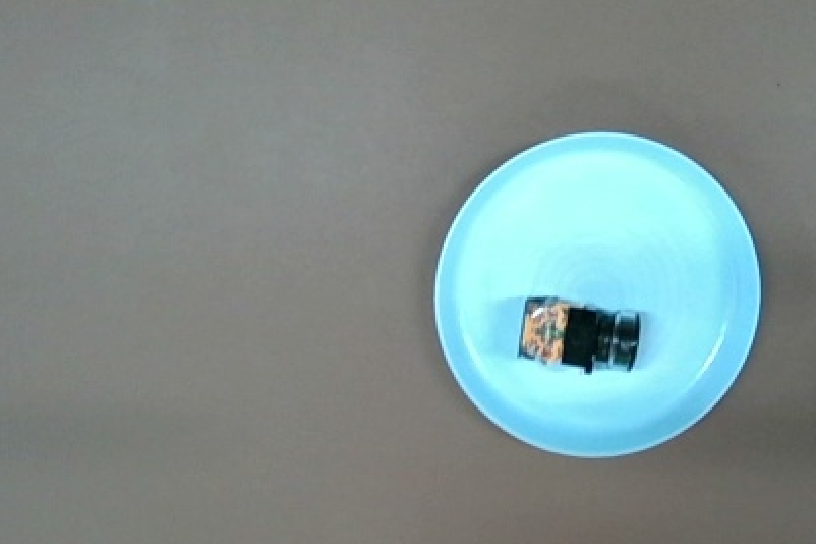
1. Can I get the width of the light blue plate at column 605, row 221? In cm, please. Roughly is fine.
Roughly 19 centimeters.
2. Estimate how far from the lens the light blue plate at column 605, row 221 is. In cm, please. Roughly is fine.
About 45 centimeters from the camera.
